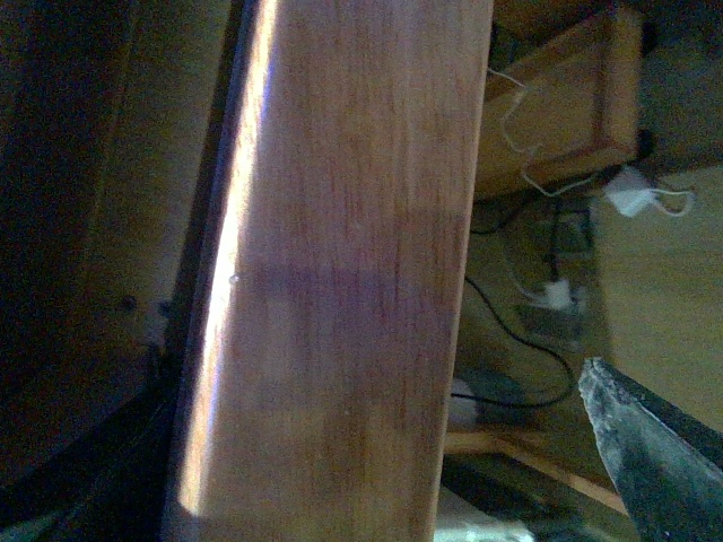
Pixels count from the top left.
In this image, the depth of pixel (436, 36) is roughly 82 mm.
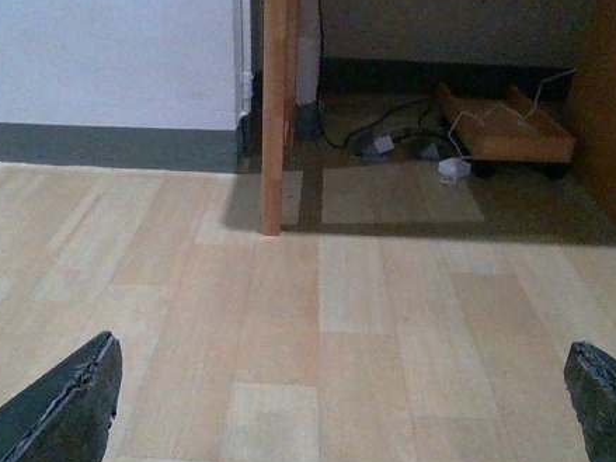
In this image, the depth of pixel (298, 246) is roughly 1091 mm.
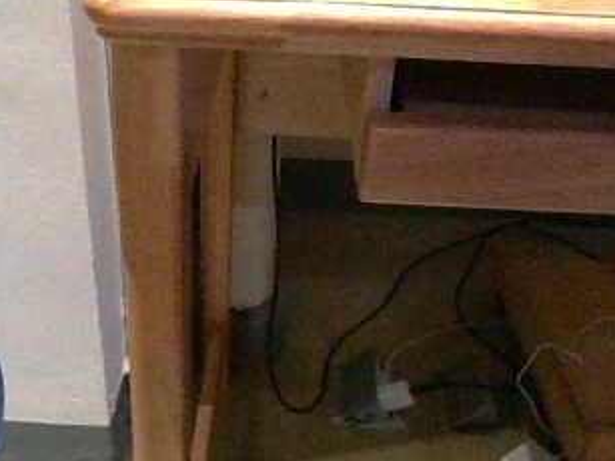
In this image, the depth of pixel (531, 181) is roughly 422 mm.
